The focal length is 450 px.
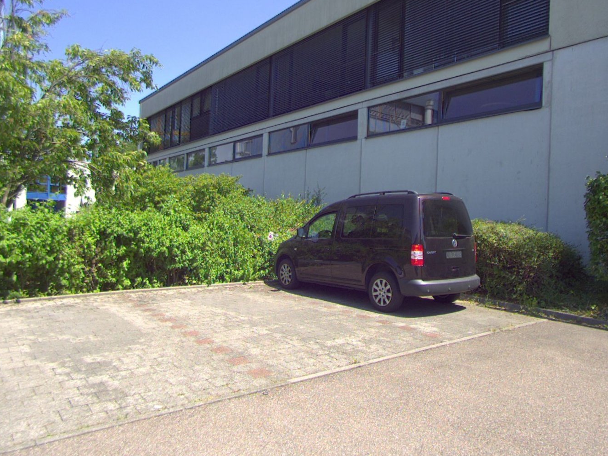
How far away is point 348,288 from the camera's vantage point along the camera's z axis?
8.94 meters

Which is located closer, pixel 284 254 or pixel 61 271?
pixel 61 271

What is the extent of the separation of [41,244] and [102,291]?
126 centimetres

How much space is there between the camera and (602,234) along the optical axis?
7252 millimetres

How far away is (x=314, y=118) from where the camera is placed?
54.0ft

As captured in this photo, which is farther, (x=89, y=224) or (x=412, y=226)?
(x=89, y=224)

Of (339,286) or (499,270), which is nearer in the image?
(499,270)

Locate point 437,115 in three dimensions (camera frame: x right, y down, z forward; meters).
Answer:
(3.58, -2.91, 12.12)

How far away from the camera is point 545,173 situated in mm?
9854

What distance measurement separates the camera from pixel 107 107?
37.8 ft

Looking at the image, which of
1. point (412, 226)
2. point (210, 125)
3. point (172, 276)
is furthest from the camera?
point (210, 125)

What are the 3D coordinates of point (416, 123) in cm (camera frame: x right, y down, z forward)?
(313, -282, 1259)

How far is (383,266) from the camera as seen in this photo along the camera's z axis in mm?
7341

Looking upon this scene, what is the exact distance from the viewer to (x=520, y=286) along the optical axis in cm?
758

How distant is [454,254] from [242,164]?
46.5ft

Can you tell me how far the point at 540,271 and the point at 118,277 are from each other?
7.39 meters

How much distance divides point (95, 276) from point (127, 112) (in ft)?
17.1

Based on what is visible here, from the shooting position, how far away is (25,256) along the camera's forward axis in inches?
286

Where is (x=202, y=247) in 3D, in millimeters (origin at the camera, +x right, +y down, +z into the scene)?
(-2165, 393, 9508)

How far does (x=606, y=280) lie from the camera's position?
7.99m

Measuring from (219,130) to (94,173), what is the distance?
475 inches

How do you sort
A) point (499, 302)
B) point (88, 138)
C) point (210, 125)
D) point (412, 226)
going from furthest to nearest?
point (210, 125), point (88, 138), point (499, 302), point (412, 226)

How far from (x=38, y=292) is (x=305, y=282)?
5047mm
